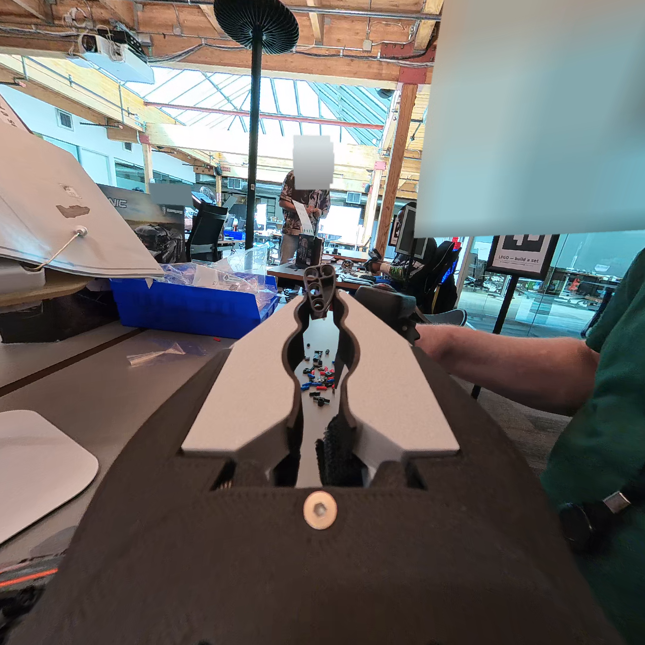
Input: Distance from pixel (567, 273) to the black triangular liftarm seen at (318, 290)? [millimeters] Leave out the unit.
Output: 5084
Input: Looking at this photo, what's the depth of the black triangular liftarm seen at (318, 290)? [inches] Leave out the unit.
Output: 5.5
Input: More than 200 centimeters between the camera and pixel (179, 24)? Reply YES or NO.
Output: YES
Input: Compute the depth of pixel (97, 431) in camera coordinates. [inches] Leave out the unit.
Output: 11.3
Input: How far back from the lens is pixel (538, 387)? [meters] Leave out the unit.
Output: 0.355
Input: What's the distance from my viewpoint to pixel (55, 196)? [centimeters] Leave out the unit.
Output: 27.8
